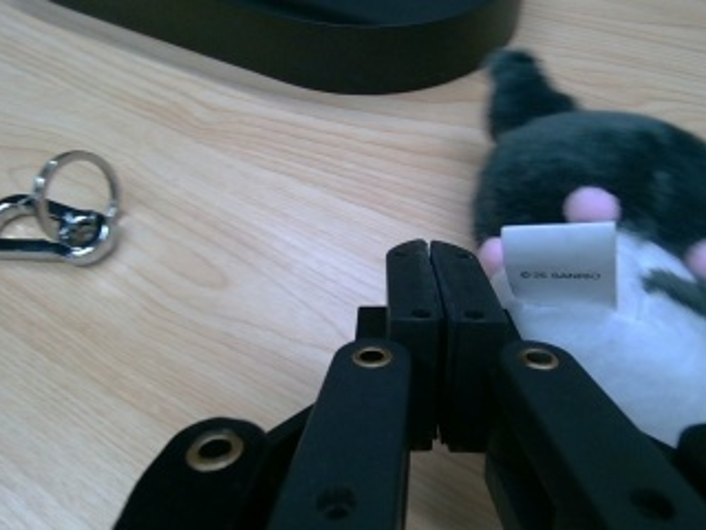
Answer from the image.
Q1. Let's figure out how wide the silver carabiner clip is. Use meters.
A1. 0.040

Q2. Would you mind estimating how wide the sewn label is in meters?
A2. 0.015

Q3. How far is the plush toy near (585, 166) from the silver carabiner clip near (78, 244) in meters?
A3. 0.152

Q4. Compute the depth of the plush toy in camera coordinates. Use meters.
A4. 0.124

